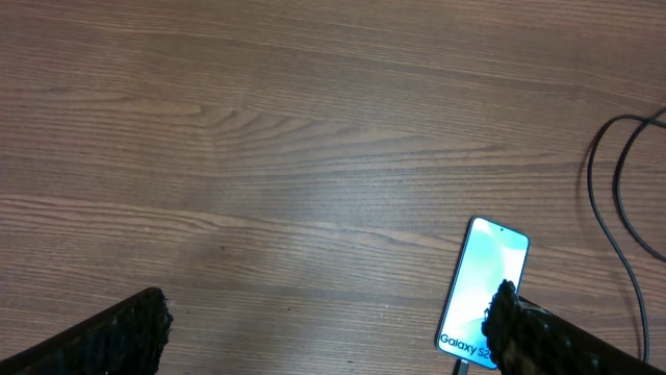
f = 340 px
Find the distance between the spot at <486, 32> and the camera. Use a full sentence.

Seen from the camera, the spot at <486, 32> lies at a depth of 45.9 centimeters.

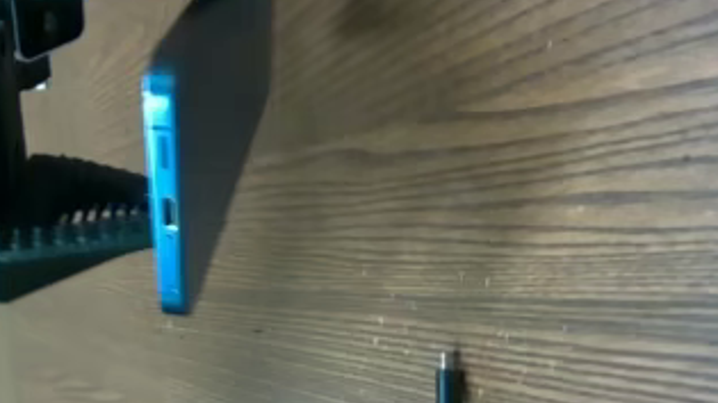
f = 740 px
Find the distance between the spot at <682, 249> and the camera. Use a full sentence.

Seen from the camera, the spot at <682, 249> lies at a depth of 23.0 centimeters.

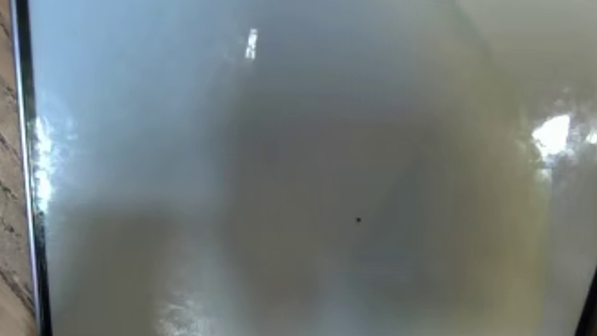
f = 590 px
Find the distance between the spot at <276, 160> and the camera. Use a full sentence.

Seen from the camera, the spot at <276, 160> lies at a depth of 7.9 centimeters.

